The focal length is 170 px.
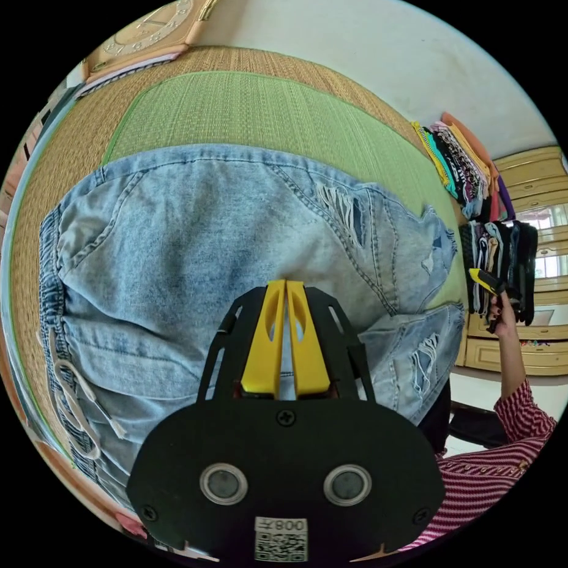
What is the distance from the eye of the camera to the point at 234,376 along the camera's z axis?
62 mm

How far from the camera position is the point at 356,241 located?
21.2cm

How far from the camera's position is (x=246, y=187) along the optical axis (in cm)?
16.2

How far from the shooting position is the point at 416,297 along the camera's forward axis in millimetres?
269

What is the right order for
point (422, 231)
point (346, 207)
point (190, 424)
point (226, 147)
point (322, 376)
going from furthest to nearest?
point (422, 231) → point (346, 207) → point (226, 147) → point (322, 376) → point (190, 424)

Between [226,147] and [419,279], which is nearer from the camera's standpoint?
[226,147]

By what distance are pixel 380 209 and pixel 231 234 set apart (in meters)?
0.244

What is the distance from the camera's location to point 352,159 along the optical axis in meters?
0.242

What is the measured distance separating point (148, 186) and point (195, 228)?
7.4 cm

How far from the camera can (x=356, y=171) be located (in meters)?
0.241

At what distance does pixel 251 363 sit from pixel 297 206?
0.553 ft

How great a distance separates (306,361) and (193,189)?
17.5 cm

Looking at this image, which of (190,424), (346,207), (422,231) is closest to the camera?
(190,424)

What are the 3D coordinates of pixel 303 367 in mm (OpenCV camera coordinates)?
(8, 35, 67)

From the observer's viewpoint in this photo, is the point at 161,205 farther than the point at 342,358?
Yes

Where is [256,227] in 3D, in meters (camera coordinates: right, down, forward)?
(-0.027, -0.056, 0.163)

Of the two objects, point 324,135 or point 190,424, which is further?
point 324,135

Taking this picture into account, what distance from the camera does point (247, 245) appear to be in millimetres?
159

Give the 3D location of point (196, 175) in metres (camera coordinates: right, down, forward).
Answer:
(-0.089, -0.111, 0.143)

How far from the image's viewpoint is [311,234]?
0.603 feet

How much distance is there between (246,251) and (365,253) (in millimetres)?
159

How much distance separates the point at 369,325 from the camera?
21.8 cm

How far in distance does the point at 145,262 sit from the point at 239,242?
0.086 m
